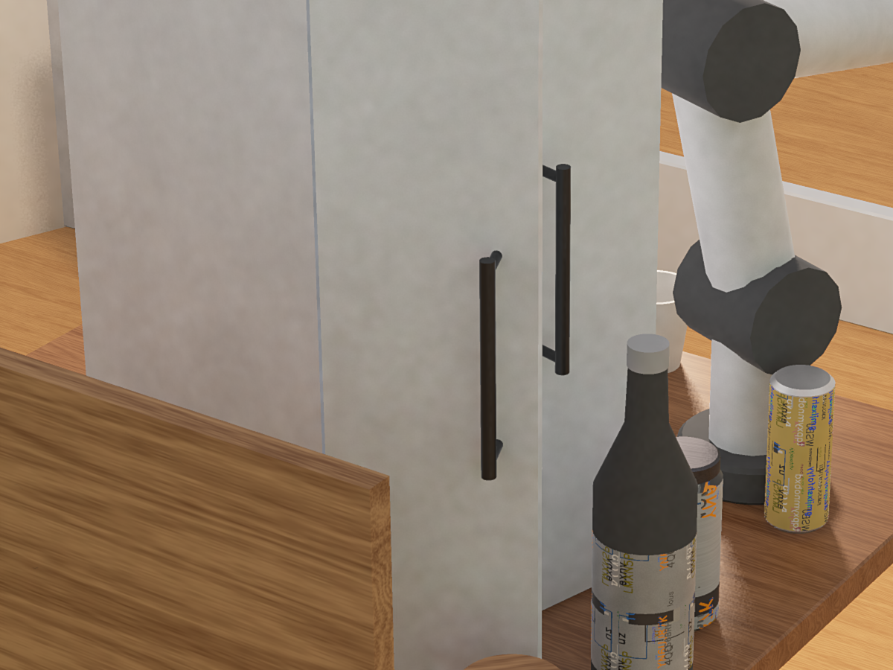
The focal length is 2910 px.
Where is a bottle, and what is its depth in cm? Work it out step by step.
Location: (644, 530)
Opposite edges: (592, 501), (696, 502)
Apparent span = sqrt((696 - 592)**2 + (502 - 501)**2) = 104 px
Physical span ~ 7.5 cm
Distance from the camera = focal length * physical span / apparent span = 2910 * 7.5 / 104 = 209.9 cm
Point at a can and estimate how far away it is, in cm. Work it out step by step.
Location: (799, 448)
Opposite edges: (795, 533), (803, 365)
Apparent span = sqrt((803 - 795)**2 + (533 - 365)**2) = 168 px
Physical span ~ 14.1 cm
Distance from the camera = focal length * physical span / apparent span = 2910 * 14.1 / 168 = 244.2 cm
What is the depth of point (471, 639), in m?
2.129
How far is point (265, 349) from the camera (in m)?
2.117
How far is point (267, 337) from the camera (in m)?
2.110
